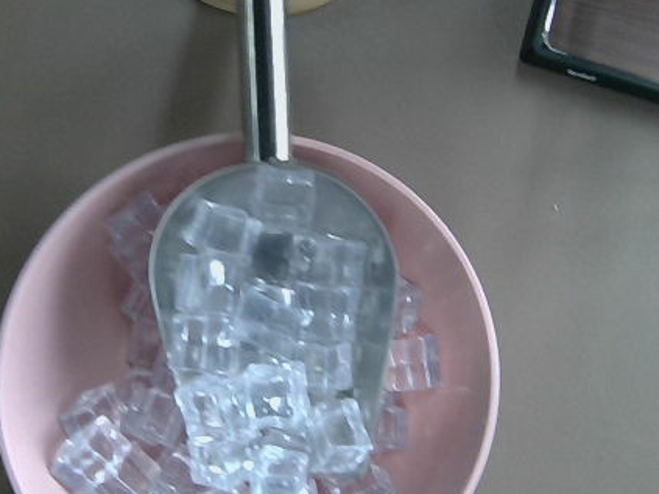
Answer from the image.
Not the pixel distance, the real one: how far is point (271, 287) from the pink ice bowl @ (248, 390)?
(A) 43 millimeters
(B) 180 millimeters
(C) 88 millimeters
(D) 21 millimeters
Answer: A
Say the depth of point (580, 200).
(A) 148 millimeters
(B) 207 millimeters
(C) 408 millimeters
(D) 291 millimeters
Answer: C
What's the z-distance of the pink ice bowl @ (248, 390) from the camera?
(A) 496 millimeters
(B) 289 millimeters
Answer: B
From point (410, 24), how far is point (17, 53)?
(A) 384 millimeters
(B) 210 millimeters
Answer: B
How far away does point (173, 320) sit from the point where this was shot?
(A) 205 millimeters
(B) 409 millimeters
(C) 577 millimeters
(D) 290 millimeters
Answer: D
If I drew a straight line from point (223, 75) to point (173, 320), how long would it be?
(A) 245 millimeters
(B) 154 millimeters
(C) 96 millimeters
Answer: B
